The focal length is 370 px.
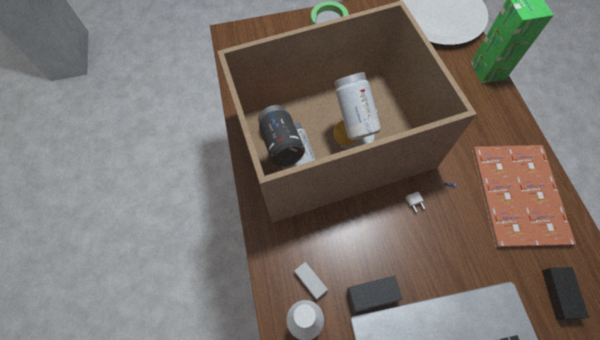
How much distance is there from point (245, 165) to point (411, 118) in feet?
1.340

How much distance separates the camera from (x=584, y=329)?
2.326 feet

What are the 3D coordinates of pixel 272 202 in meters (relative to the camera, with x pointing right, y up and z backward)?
(-0.053, -0.061, -0.704)

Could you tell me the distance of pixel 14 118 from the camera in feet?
6.077

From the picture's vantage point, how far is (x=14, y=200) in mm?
1667

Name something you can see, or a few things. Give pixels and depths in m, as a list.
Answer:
- jar (357, 106): 0.736 m
- block (564, 293): 0.709 m
- box (374, 294): 0.709 m
- book (521, 197): 0.808 m

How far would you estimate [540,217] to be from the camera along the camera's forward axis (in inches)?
31.02

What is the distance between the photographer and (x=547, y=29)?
6.630ft

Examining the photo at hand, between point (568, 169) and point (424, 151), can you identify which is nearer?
point (424, 151)

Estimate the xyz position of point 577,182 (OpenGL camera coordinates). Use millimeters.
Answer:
(1224, -55, -1643)

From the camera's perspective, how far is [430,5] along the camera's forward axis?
3.512 ft

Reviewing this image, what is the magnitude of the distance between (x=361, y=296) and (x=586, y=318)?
420 millimetres

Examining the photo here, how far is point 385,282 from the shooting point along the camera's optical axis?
0.718 metres

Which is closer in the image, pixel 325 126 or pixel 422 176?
pixel 422 176

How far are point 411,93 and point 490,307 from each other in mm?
472

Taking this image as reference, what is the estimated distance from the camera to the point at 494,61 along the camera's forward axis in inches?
34.84

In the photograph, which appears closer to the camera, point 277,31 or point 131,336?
point 277,31

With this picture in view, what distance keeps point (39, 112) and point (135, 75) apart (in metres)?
0.493
